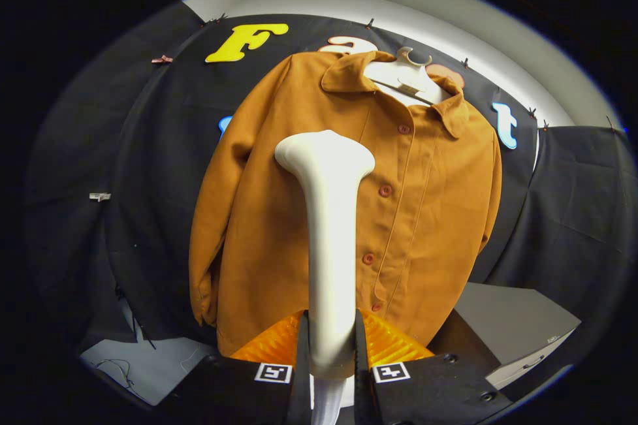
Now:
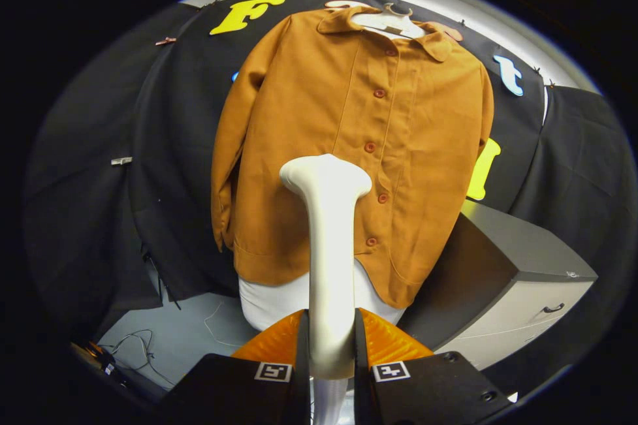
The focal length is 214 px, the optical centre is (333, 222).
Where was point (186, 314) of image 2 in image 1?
[161, 354]
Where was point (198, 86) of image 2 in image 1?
[184, 128]
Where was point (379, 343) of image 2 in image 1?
on the gripper
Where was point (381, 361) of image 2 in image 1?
on the gripper
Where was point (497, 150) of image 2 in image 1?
hidden
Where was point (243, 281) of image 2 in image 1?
hidden
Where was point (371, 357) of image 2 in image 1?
on the gripper
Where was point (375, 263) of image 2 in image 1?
hidden
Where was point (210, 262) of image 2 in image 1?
[184, 315]
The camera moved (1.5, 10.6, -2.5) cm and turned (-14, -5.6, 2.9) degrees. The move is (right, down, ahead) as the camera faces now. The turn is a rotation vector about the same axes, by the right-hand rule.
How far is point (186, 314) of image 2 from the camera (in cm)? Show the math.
Match in image 1: (161, 354)
Lens distortion: too large to triangulate
Depth by eye ≈ 111.9 cm
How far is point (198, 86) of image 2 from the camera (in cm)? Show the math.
Match in image 1: (184, 128)
Lens distortion: too large to triangulate
Depth by eye ≈ 49.6 cm
